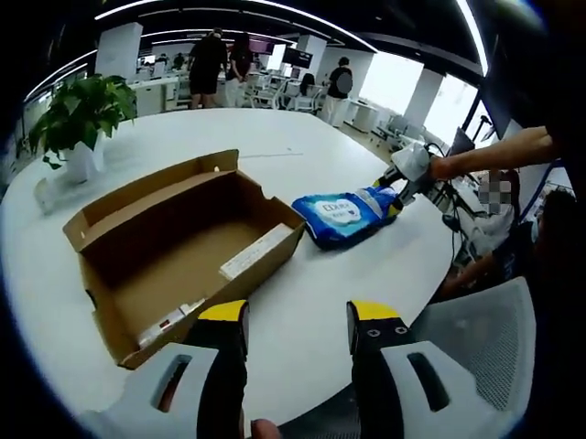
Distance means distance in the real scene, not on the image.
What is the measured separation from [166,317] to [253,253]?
14.1 centimetres

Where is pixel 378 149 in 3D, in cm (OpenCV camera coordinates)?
(159.5, -140.4, 355.0)

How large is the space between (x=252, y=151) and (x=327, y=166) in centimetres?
24.4

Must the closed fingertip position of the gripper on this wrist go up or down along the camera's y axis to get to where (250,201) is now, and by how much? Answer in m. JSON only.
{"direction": "up", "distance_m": 0.078}

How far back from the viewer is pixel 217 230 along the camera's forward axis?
0.31 m

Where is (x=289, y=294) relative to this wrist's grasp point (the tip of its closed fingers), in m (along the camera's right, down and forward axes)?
(-0.013, 0.063, 0.146)

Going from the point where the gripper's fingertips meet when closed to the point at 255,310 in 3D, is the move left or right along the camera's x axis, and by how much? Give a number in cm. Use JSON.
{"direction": "left", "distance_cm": 5.8}

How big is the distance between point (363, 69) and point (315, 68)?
1727 mm

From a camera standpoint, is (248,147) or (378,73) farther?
(378,73)

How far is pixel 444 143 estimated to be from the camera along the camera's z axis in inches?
131.89

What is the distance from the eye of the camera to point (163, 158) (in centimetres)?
42.7

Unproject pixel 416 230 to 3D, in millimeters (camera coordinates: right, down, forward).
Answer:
(332, 36, 484)

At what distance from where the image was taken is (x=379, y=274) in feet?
1.11

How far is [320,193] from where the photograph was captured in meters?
0.48

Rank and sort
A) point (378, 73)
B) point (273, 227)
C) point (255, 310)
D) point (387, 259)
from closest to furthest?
point (255, 310)
point (273, 227)
point (387, 259)
point (378, 73)

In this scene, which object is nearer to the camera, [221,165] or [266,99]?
[221,165]

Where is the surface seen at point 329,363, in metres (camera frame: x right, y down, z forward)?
(0.038, 0.195, 0.204)

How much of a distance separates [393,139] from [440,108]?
1.65 m

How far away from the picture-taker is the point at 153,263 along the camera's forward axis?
0.23 meters

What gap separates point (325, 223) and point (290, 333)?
0.19 metres

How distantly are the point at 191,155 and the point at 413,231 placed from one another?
0.66 meters

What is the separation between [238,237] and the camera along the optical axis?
1.034 ft

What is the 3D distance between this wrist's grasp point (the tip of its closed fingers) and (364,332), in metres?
0.06

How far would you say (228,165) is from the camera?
1.071 feet

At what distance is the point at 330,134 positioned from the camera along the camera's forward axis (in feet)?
2.97

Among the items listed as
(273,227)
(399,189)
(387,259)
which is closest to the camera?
(273,227)

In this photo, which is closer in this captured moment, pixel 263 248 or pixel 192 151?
pixel 263 248
